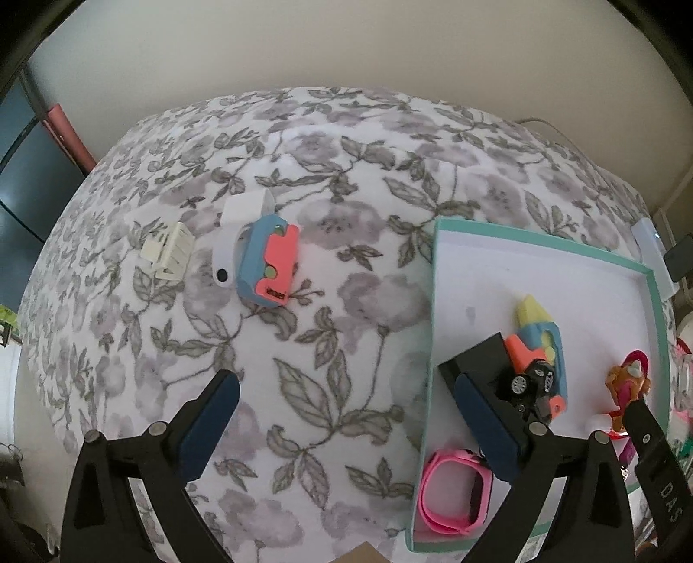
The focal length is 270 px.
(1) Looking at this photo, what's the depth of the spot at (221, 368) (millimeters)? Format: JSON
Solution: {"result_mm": 188}
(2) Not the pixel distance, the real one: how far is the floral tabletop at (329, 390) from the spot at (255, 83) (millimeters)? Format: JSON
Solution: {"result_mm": 569}
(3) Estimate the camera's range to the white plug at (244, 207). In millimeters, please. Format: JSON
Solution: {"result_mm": 215}
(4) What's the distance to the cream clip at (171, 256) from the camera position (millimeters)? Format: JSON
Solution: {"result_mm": 204}
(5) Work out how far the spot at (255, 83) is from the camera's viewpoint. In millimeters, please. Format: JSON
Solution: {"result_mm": 387}
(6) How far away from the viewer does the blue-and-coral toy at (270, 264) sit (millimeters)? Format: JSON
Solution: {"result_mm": 189}
